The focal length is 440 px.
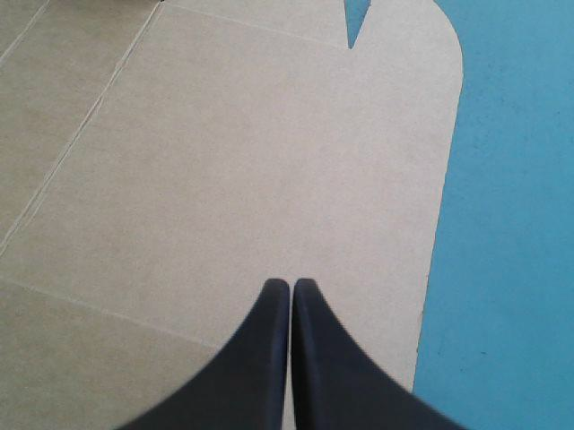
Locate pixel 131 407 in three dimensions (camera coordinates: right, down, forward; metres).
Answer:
(-0.090, 0.125, 0.262)

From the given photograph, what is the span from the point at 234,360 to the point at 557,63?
1.448 ft

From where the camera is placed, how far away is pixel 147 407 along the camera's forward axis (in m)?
0.262

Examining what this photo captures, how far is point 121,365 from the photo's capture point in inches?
10.70

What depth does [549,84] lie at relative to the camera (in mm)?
394

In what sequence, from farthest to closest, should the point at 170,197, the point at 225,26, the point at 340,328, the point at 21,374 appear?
the point at 225,26
the point at 170,197
the point at 21,374
the point at 340,328

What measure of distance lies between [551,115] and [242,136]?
0.857 ft

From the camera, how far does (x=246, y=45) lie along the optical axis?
39.8 cm

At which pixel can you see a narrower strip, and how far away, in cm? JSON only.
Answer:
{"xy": [511, 225], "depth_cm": 33.0}

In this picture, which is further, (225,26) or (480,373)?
(225,26)

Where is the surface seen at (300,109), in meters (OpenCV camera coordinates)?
(0.012, -0.071, 0.369)

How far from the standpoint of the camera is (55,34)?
389mm

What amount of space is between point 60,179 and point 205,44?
0.553ft

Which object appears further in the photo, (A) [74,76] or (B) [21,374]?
(A) [74,76]

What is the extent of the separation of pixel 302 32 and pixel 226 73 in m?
0.085

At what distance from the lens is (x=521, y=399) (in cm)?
27.7

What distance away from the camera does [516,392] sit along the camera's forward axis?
278 mm

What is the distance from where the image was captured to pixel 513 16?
43.2 cm
